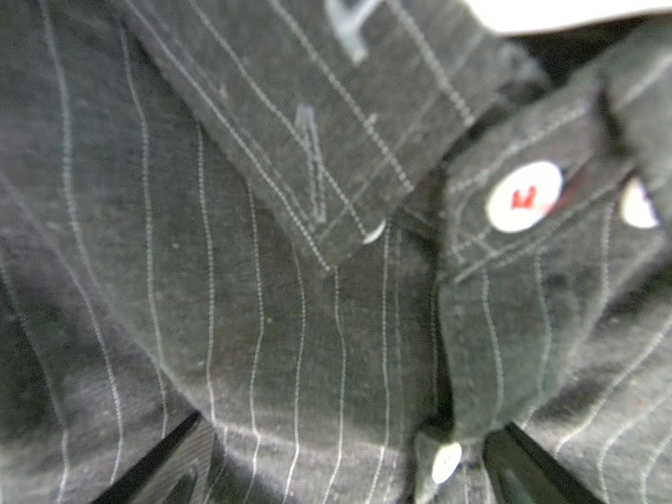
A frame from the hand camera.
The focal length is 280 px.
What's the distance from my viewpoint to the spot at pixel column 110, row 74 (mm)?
69 mm, roughly.
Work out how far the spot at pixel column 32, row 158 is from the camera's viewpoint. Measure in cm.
Estimated at 6.7 cm.
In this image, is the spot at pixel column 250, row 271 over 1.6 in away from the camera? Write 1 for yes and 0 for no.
1
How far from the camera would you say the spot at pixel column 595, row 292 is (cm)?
7.3 cm or so.
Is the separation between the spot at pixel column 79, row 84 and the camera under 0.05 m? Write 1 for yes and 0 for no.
0
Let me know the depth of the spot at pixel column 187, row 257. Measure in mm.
82 mm or so.
